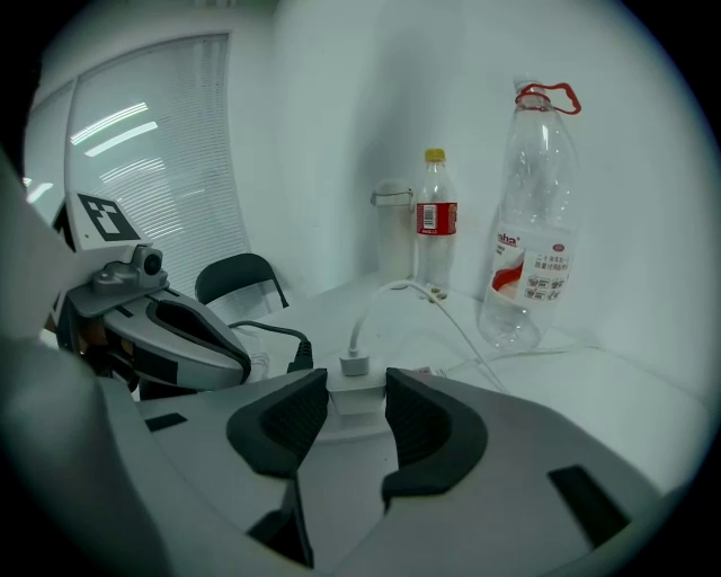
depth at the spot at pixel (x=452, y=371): 17.0 centimetres
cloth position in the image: cloth not found
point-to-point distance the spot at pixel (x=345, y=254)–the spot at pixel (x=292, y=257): 62.3 centimetres
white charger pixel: (x=355, y=388)
